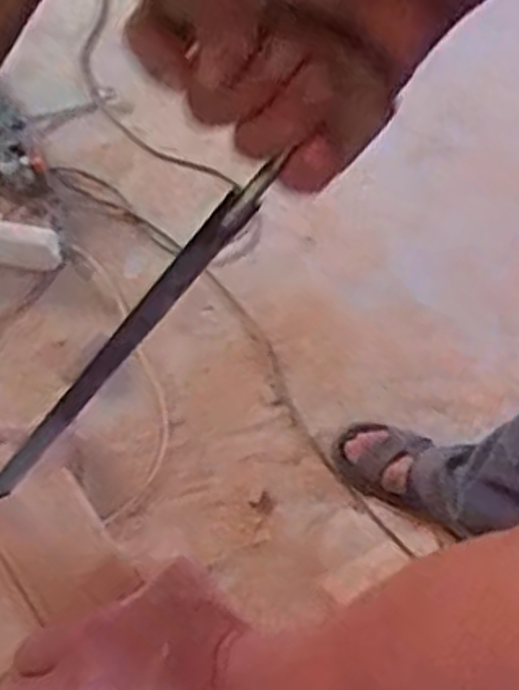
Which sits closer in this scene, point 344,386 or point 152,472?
point 152,472

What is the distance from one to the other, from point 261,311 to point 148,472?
12.01 inches

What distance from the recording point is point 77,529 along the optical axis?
1.239 meters

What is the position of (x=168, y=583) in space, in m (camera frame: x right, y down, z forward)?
(-0.049, 0.128, 0.480)

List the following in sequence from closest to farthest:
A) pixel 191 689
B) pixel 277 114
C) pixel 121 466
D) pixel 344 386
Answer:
pixel 277 114 → pixel 191 689 → pixel 121 466 → pixel 344 386

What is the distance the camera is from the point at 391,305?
59.16 inches

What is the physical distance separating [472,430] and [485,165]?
0.447 metres

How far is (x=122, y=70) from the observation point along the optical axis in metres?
1.538

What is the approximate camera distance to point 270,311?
1.409 metres

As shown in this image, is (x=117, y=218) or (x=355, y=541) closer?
(x=355, y=541)

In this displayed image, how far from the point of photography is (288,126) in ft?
1.226

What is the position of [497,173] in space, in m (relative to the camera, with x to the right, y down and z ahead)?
(0.400, -0.287, 1.591)

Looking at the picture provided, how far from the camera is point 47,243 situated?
141.2 centimetres

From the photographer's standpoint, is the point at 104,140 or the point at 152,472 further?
the point at 104,140

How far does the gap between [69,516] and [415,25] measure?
0.989 meters

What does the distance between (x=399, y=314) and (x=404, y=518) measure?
37.0 cm

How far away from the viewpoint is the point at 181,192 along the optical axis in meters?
1.525

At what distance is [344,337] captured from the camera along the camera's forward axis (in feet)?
4.707

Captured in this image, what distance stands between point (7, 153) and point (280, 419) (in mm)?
574

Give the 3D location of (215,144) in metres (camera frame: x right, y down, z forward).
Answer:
(-0.075, -0.334, 1.555)

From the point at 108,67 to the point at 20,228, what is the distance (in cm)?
32.5

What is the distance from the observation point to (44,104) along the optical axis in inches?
57.30

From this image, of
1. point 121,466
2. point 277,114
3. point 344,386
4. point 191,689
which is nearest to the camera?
point 277,114
